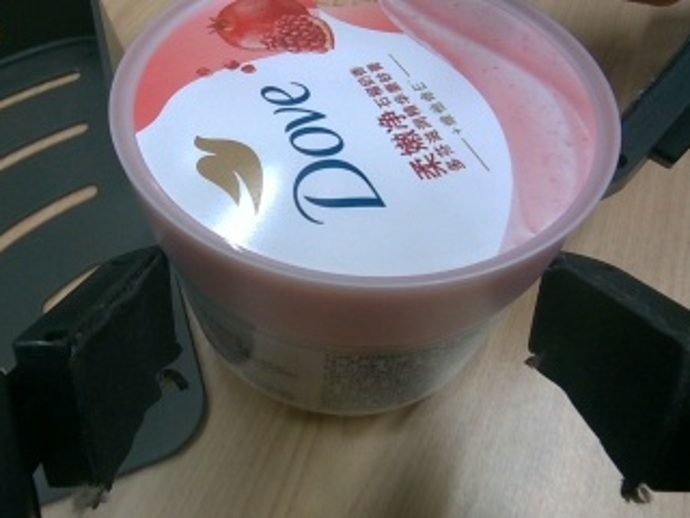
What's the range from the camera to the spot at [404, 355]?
The camera is 82 millimetres from the spot at [404, 355].
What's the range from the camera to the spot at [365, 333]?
The camera is 73 millimetres from the spot at [365, 333].
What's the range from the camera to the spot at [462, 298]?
The camera is 69 millimetres from the spot at [462, 298].
